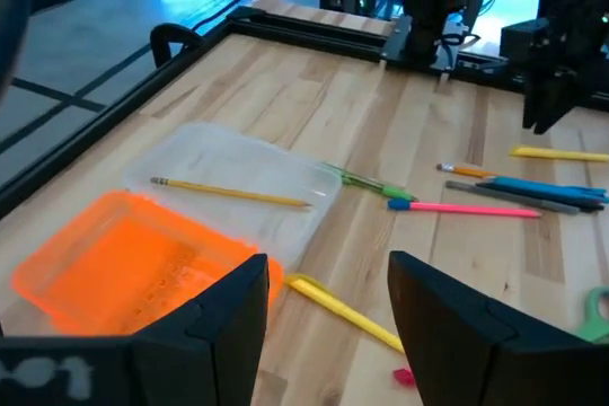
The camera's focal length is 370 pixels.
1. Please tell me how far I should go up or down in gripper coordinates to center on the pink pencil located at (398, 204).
86 millimetres down
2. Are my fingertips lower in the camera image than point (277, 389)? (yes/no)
No
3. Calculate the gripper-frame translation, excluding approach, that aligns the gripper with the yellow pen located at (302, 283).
8 millimetres left; 132 millimetres down
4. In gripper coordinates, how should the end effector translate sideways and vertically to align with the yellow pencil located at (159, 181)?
177 millimetres left; 64 millimetres down
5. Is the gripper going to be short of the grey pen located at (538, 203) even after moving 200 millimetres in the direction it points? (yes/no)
Yes
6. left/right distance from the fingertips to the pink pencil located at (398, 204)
103 millimetres right
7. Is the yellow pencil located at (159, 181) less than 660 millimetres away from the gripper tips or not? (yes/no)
Yes
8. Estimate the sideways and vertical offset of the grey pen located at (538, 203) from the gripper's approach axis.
275 millimetres right; 89 millimetres down
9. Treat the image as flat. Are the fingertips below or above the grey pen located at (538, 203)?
Below
